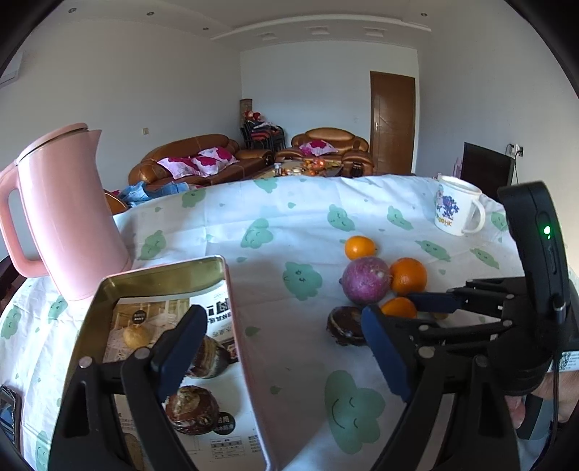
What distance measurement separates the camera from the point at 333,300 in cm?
22.0

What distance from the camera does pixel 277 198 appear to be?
0.38 m

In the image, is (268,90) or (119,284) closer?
(119,284)

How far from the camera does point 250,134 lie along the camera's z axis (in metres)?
3.67

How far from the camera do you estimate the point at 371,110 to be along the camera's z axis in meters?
3.28

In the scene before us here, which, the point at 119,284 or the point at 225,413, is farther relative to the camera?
the point at 119,284

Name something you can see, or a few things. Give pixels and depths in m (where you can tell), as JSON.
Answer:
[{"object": "open pink tin", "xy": [163, 275], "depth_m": 0.211}, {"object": "phone", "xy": [7, 413]}]

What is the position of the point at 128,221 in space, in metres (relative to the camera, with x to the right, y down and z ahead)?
(-0.280, -0.048, 0.327)

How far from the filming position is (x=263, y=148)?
372.2 centimetres

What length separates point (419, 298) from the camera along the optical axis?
0.562ft

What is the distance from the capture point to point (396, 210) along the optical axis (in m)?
0.39

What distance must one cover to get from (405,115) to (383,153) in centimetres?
92.0

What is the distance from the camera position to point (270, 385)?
0.15m

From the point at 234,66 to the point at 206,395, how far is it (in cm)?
498.9

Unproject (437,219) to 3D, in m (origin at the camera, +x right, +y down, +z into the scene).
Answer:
(0.303, -0.056, 0.355)

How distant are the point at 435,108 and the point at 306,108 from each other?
93.30 inches

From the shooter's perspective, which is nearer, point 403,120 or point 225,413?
point 225,413

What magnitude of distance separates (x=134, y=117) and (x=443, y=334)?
303.1 cm
